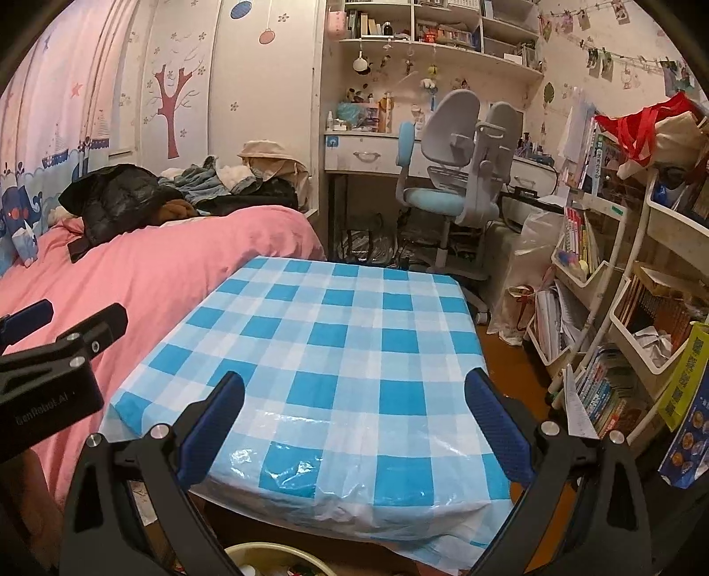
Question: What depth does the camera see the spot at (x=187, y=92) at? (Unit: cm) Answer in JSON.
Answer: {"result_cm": 101.0}

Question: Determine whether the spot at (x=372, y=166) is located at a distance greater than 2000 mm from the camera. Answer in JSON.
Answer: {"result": false}

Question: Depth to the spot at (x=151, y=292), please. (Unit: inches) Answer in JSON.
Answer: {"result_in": 16.2}

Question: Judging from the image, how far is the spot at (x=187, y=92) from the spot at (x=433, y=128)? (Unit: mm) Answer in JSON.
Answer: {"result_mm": 1394}

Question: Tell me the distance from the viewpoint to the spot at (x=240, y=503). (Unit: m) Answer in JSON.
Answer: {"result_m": 0.222}

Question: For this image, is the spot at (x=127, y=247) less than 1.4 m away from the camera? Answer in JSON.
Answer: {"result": true}

